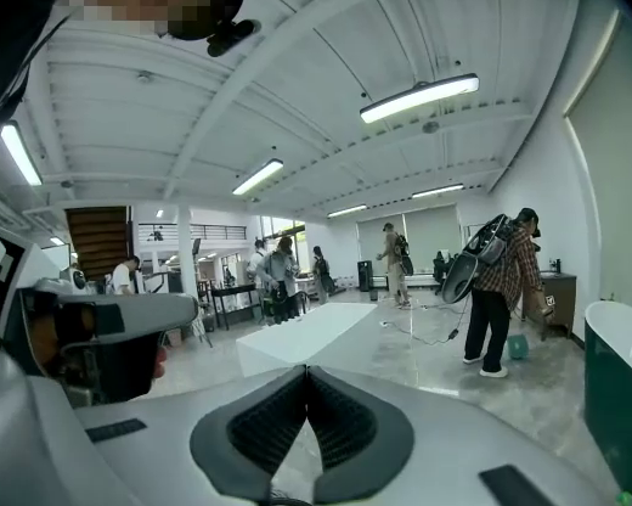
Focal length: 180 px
Input: Estimate the camera's range to the spot at pixel 349,133. [m] Round it.
Output: about 2.4 m
Input: Compare the depth of the spot at pixel 261,220 and the spot at pixel 192,352; which is closer to the camera?
Output: the spot at pixel 192,352
Input: What depth does the camera see the spot at pixel 322,117 at in m? Round it.
Output: about 2.1 m
Input: I'd like the distance from the camera to the spot at pixel 281,223. [m] Round it.
Output: about 5.3 m
Input: what depth is the spot at pixel 152,144 at
[m] Round it.
Output: about 1.8 m
Input: Tell me the distance from the camera to the spot at pixel 421,252. [m] Round it.
Output: about 4.9 m
